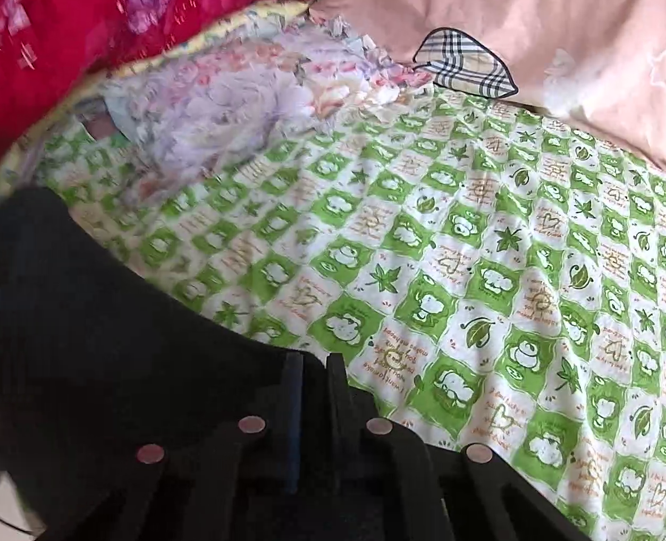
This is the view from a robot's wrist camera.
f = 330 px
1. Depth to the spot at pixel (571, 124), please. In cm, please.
31.6 centimetres
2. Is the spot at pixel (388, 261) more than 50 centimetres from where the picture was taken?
Nope
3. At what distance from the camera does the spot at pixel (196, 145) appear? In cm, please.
34.5 centimetres
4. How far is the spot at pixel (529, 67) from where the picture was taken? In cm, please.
32.2 centimetres
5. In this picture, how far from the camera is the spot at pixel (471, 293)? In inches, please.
8.9 inches
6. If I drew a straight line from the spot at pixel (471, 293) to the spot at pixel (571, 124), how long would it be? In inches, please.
12.4 inches
